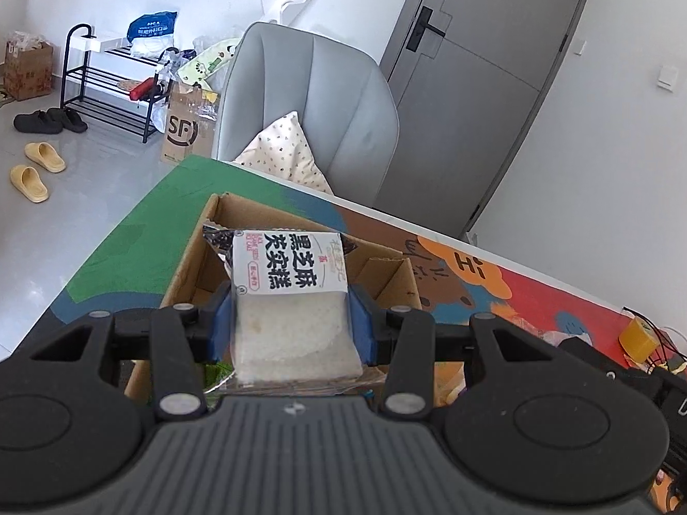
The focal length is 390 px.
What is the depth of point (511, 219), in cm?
163.0
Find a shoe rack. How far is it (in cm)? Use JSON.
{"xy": [106, 81], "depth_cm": 189.0}
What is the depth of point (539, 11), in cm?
141.2
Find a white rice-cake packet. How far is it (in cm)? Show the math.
Location: (292, 298)
Edge pixels: (235, 308), (346, 302)
Size in pixels = √((346 − 235)² + (308 − 302)²) = 111 px
True size ≈ 3.8 cm
Distance = focal length × true size ÷ size in pixels = 390 × 3.8 ÷ 111 = 13.4 cm
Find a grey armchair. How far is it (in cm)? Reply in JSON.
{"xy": [324, 97], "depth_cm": 88.1}
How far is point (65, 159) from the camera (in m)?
1.549
